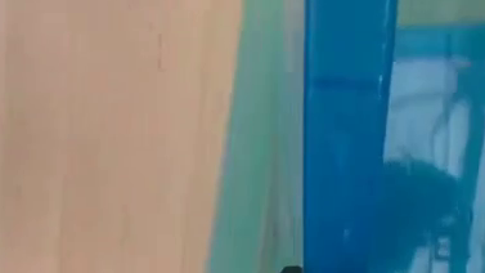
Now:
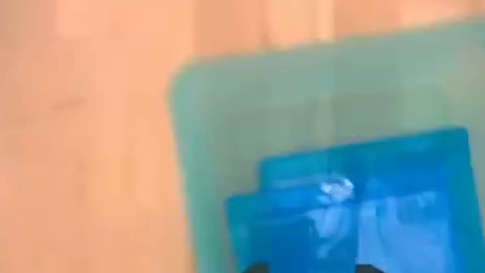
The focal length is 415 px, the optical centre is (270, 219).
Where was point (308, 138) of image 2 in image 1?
[423, 14]
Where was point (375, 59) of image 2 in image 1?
out of view
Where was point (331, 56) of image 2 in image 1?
out of view
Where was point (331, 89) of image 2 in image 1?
out of view
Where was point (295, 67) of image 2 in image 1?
out of view
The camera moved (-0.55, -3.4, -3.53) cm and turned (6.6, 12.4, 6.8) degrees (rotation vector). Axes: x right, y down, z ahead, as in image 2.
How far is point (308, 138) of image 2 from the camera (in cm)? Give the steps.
Same point in image 1: (423, 14)
Lens distortion: small
With the camera's turn undone = (423, 14) rotated by (-6.6, -12.4, -6.8) degrees = (303, 69)
Shift in y = 69 - 138 = -69 px
Pixels from centre = 69 - 219 = -150 px
Depth = (focal length · move down - pixels from centre · move ahead) / shift = (415 · (-3.4) - (-150) · (-3.53)) / (-69) = (-1411 - 529.5) / (-69) = -1940.5 / (-69) = 28.1 cm
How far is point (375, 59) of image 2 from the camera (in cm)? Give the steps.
Same point in image 1: out of view, so can't triangulate
Estimated depth ≈ 27.5 cm
